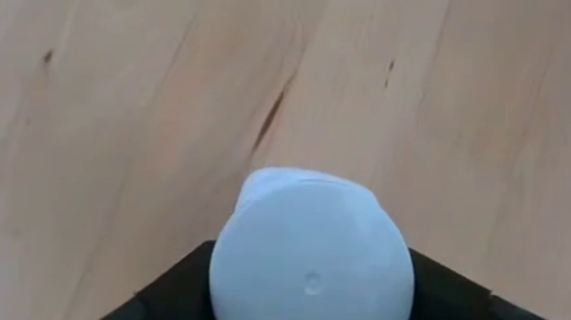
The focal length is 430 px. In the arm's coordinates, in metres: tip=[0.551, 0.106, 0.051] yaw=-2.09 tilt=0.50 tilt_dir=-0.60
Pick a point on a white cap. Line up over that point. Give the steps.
White cap: at (313, 278)
Going straight down, the gripper lands at: (304, 267)
Gap right in the image ≈ -0.003 m
Gap up in the image ≈ -0.001 m
Image right, in the arm's axes = (cos(yaw), sin(yaw)) = (cos(-2.09), sin(-2.09)) = (-0.496, -0.868)
Image up, in the arm's axes = (-sin(yaw), cos(yaw)) = (0.868, -0.496)
Move = gap right · image right + gap up · image up = -0.003 · (-0.496, -0.868) + (-0.001) · (0.868, -0.496) = (0.001, 0.003) m
Goal = tip + move = (0.551, 0.106) + (0.001, 0.003) = (0.552, 0.109) m
Distance to move = √(0.001² + 0.003²) = 0.003 m
Already lined up (within 0.02 m)? 0.003 < 0.02, so yes
